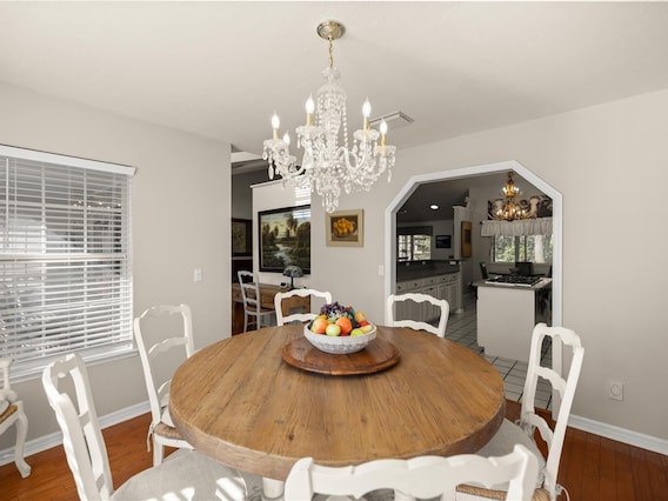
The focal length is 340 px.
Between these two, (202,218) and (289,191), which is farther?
(289,191)

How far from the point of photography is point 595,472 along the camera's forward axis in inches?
81.7

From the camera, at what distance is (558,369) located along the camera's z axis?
176 centimetres

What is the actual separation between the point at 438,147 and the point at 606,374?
2.32 metres

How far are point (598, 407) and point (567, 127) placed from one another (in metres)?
2.13

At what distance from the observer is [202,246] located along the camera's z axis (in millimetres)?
3258

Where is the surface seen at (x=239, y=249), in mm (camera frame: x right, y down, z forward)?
(-1970, -14, 7114)

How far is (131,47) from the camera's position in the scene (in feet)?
5.82

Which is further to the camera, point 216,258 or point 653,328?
point 216,258

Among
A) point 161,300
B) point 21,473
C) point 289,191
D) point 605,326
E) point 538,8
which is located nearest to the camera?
point 538,8

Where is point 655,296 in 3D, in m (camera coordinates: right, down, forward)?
(2.19, 0.32, 2.29)

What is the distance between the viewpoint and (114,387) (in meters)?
2.69

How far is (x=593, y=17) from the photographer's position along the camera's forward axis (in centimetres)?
150

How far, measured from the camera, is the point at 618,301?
7.97 feet

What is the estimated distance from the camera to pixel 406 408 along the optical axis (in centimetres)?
114

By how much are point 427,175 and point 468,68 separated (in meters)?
1.48

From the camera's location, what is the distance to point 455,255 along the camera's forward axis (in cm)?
791

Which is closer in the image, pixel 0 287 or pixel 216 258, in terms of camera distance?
pixel 0 287

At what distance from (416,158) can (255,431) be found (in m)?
3.08

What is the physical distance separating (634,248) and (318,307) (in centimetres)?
309

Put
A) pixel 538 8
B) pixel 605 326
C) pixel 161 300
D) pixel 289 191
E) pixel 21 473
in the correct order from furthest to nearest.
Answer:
pixel 289 191 > pixel 161 300 > pixel 605 326 > pixel 21 473 > pixel 538 8

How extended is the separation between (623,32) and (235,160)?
493 cm

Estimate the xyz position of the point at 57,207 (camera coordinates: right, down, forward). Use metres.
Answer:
(-1.94, -0.30, 2.41)
